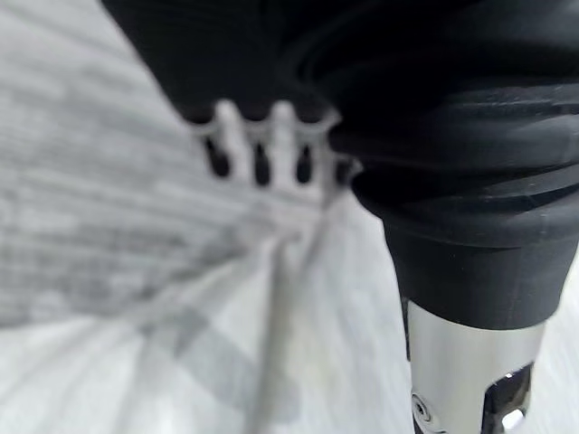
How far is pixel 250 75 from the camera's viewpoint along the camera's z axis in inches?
2.93

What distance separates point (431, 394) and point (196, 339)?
21.7 centimetres

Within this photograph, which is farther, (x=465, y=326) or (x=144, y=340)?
(x=144, y=340)

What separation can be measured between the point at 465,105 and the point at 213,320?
0.280 metres

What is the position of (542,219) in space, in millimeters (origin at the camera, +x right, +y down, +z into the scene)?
(60, -3, 69)

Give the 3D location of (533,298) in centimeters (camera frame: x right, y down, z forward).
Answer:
(7.2, 2.0, 8.5)

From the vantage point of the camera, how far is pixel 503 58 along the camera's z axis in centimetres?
5.3

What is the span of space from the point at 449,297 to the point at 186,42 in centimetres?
10.2

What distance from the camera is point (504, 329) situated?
0.090 metres

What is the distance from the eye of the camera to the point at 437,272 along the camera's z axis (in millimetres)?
90

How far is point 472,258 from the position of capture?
0.082m

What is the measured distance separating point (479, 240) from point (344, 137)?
0.045 metres

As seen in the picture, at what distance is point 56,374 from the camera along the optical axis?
163mm

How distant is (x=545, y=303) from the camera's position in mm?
90

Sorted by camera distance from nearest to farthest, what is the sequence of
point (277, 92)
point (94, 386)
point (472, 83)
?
point (472, 83) → point (277, 92) → point (94, 386)

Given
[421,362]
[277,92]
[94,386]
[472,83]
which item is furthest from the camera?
[94,386]

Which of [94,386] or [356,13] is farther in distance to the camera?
[94,386]

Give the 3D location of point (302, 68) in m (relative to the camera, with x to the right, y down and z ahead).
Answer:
(0.002, -0.039, 0.068)

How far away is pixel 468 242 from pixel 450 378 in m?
0.061

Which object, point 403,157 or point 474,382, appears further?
point 474,382

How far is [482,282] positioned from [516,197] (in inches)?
1.12

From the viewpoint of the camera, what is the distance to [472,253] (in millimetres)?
82

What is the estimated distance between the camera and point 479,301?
3.46 inches
